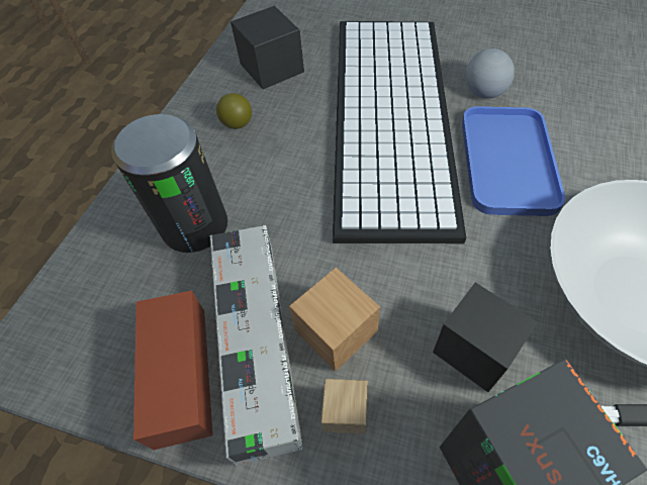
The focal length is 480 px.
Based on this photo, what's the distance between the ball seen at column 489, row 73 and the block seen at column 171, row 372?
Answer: 45.2 centimetres
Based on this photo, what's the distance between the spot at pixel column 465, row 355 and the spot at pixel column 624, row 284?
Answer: 18.6 centimetres
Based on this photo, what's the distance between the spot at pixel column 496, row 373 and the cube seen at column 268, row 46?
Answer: 43.6 centimetres
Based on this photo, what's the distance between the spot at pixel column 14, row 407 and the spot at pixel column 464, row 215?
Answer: 43.2 centimetres
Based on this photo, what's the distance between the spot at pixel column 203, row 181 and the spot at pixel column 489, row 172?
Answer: 29.8 centimetres
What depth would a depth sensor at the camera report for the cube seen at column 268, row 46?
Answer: 56.2 centimetres
